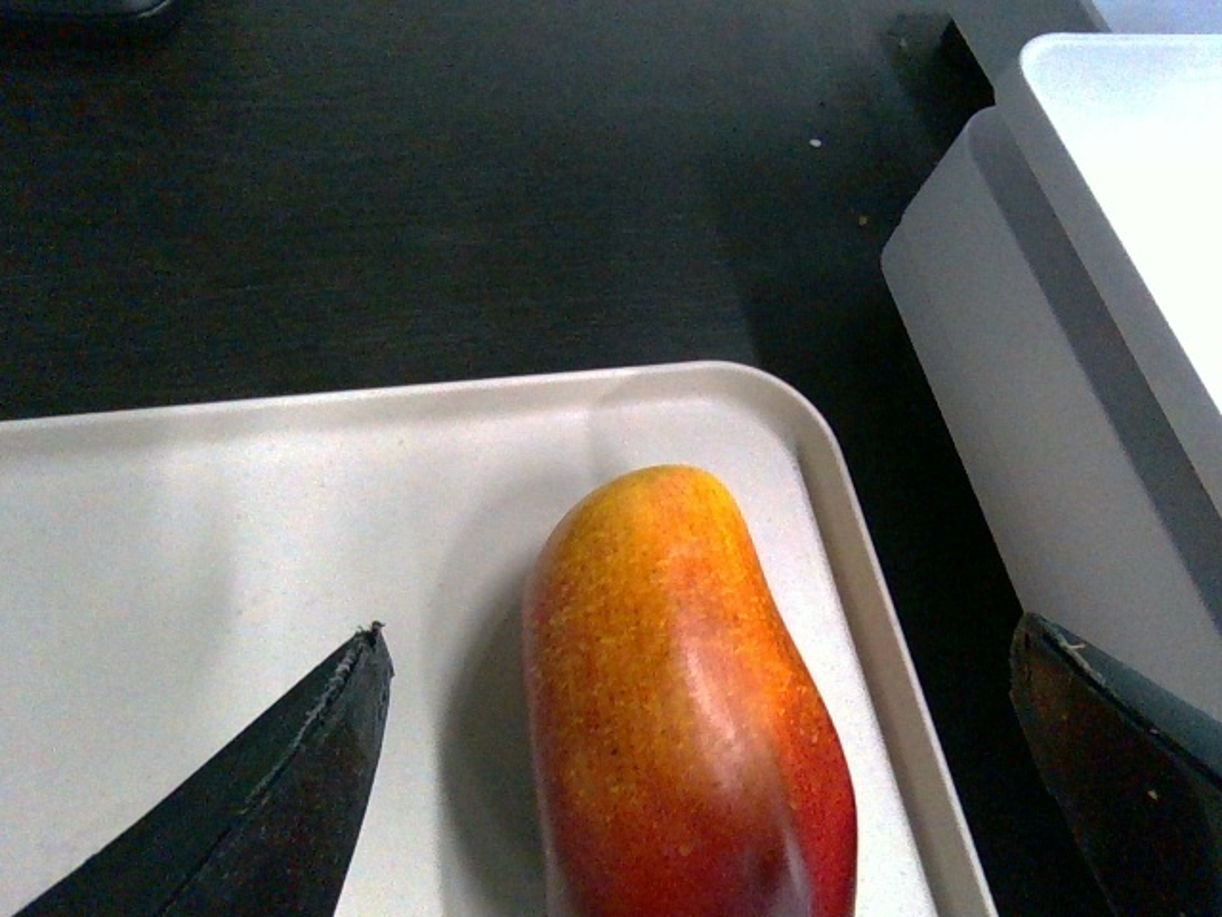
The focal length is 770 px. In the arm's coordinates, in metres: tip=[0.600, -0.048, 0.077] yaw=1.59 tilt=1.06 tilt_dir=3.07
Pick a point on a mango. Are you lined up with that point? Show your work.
Mango: pixel (678, 698)
Going straight down, the gripper lands at: (661, 704)
Offset right in the picture ≈ 0.003 m
Offset up in the picture ≈ 0.001 m
Picture right, in the arm's axes = (cos(yaw), sin(yaw)) = (cos(1.59), sin(1.59)) = (-0.019, 1.000)
Picture up, in the arm's axes = (-sin(yaw), cos(yaw)) = (-1.000, -0.019)
Move = offset right × picture right + offset up × picture up = 0.003 × (-0.019, 1.000) + 0.001 × (-1.000, -0.019) = (-0.001, 0.003) m
Target = tip + move = (0.600, -0.048) + (-0.001, 0.003) = (0.599, -0.045) m
Length of the move = √((-0.001)² + 0.003²) = 0.003 m
Lined up (within 0.02 m)? 0.003 < 0.02, so yes
